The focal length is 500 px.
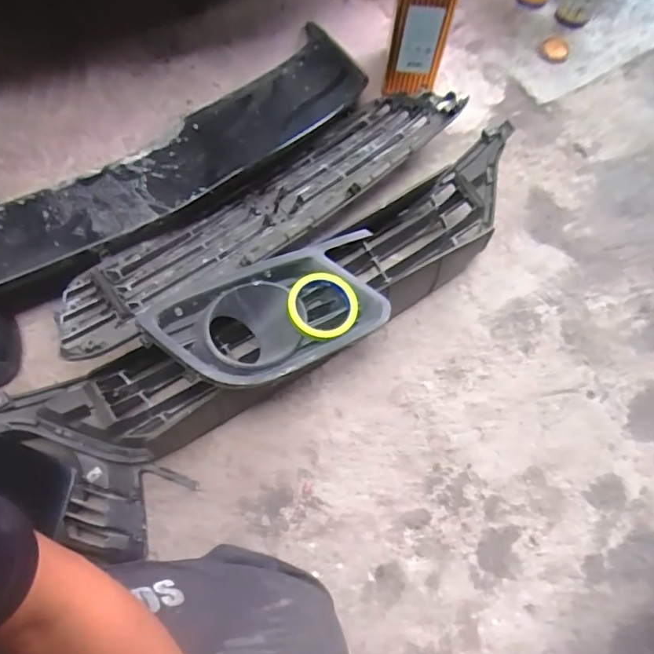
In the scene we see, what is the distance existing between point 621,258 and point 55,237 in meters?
0.963

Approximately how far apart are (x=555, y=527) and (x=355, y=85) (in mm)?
807

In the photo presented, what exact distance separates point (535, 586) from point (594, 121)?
2.943 feet

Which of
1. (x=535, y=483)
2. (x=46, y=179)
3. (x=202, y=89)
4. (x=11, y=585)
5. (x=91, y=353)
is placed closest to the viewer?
(x=11, y=585)

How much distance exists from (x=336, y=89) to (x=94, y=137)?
455 mm

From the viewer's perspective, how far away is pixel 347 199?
84.9 cm

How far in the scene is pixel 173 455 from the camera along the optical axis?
0.709 m

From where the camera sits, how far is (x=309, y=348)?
26.72 inches

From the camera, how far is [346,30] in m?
1.192

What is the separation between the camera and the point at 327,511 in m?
0.726

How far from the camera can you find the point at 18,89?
1.020 metres

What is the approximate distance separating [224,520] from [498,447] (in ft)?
1.440

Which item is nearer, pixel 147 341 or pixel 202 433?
pixel 147 341

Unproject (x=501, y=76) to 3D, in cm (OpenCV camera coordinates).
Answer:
(35.8, -51.9, 110.7)

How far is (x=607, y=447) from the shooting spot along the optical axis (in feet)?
2.734

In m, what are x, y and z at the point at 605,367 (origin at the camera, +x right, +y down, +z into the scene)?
(0.470, 0.071, 0.887)

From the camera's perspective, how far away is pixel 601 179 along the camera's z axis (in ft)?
3.376

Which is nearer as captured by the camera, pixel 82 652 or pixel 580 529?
pixel 82 652

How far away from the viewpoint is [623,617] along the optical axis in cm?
75.6

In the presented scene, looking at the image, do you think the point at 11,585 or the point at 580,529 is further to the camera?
the point at 580,529

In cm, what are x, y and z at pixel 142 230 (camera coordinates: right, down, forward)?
(-28.5, -14.8, 75.4)

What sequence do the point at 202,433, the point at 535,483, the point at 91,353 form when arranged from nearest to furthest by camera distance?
1. the point at 91,353
2. the point at 202,433
3. the point at 535,483

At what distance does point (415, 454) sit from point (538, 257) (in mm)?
438
